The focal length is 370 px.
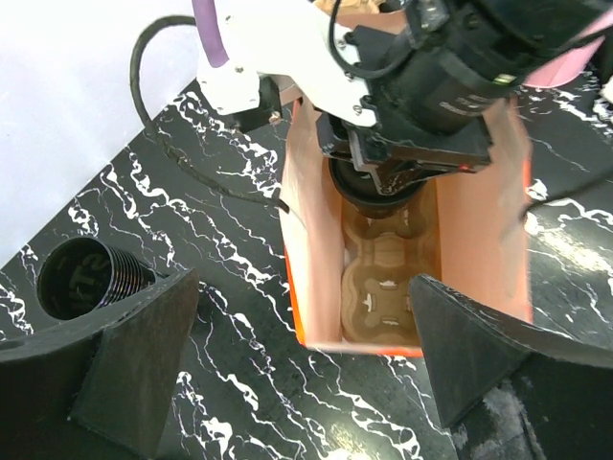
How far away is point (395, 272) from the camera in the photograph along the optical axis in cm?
42.8

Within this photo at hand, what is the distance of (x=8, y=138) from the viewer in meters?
0.455

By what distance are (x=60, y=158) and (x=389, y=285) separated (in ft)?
1.582

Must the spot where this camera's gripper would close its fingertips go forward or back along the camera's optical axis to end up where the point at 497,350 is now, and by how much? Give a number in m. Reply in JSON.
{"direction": "back", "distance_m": 0.067}

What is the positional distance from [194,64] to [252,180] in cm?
22.5

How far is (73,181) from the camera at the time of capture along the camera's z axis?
1.835 ft

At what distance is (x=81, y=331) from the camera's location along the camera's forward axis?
0.083 metres

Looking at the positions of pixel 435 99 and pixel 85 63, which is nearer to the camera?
pixel 435 99

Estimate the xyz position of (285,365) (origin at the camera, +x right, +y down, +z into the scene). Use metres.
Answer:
(-0.026, 0.157, 0.444)

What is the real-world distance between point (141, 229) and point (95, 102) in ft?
0.603

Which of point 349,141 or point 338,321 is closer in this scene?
point 349,141

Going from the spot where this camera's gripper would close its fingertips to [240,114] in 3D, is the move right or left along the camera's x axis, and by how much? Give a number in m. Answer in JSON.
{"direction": "left", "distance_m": 0.026}

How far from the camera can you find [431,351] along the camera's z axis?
12.4 centimetres

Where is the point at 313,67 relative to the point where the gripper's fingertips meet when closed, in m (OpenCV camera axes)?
(0.004, -0.091, 0.012)

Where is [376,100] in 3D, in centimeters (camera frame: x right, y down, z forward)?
(3.3, -6.4, 17.9)

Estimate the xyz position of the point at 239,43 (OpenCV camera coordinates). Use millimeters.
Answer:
(-26, -73, 143)

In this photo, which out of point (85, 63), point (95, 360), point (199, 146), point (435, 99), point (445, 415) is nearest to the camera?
point (95, 360)

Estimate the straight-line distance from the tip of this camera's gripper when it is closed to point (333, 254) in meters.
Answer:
0.238

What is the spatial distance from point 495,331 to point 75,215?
0.627 m

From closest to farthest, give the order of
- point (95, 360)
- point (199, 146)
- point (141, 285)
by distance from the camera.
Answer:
1. point (95, 360)
2. point (141, 285)
3. point (199, 146)

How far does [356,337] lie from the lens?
0.400m

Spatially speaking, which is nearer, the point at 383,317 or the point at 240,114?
the point at 240,114

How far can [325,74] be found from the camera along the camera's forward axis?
0.166 meters

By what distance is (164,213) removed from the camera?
1.765ft

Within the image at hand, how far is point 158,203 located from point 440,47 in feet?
1.568

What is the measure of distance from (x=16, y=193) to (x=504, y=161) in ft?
1.935

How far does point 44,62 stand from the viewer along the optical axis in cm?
43.1
